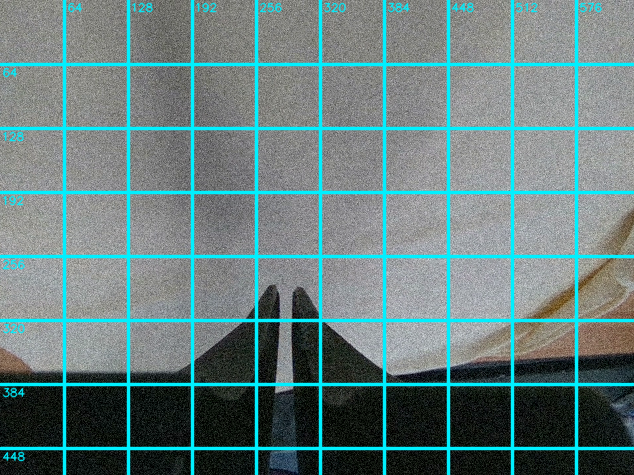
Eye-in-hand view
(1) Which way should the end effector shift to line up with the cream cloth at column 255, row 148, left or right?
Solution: For the cream cloth at column 255, row 148, it's left.
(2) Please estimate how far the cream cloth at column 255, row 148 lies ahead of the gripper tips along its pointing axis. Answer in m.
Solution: 0.035 meters along the approach axis.
